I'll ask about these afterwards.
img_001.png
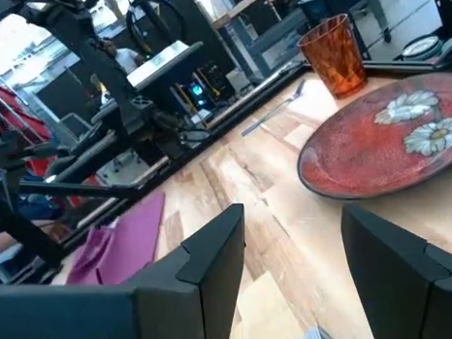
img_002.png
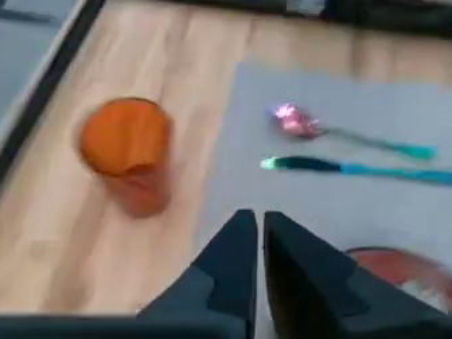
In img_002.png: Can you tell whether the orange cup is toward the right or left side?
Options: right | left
left
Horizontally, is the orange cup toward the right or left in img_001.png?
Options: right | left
right
